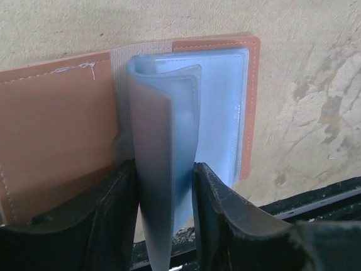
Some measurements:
depth to the black table rail at pixel (349, 202):
31.0 centimeters
side shift to align with the black table rail at pixel (349, 202):
20.4 centimeters right
